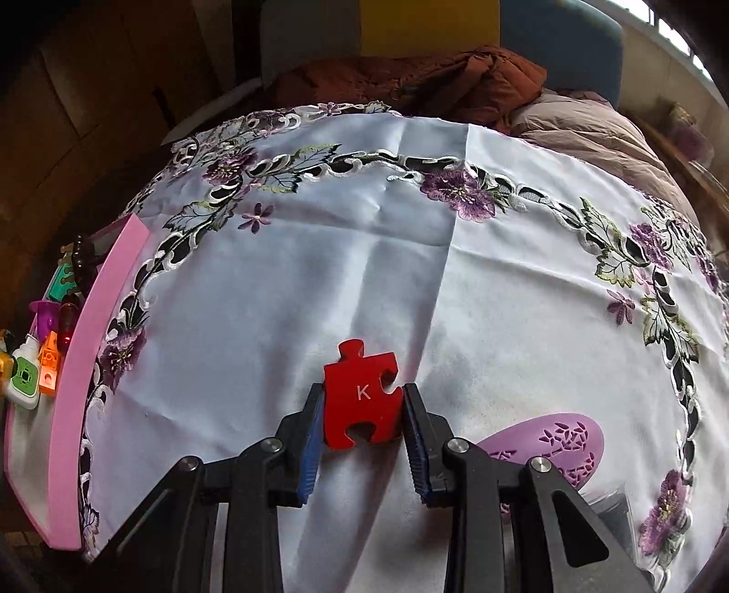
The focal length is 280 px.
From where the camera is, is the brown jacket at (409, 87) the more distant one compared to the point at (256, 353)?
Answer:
yes
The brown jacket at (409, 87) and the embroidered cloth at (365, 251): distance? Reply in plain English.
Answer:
That's roughly 45.7 centimetres.
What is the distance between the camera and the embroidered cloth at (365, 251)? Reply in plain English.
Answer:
16.2 centimetres.
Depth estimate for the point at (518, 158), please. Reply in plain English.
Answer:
20.8 centimetres from the camera.
